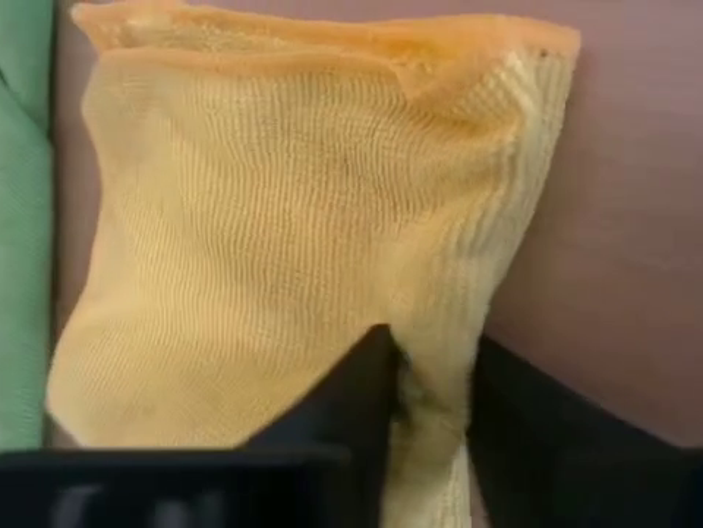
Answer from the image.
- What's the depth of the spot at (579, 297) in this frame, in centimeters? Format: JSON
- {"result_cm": 8.0}
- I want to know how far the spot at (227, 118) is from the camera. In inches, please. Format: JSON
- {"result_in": 4.9}
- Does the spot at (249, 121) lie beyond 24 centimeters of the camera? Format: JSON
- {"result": false}
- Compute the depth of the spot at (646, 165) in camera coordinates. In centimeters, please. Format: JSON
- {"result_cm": 7.3}
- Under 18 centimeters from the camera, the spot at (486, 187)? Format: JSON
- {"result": true}
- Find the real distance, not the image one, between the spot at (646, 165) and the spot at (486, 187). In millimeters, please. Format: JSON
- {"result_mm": 27}
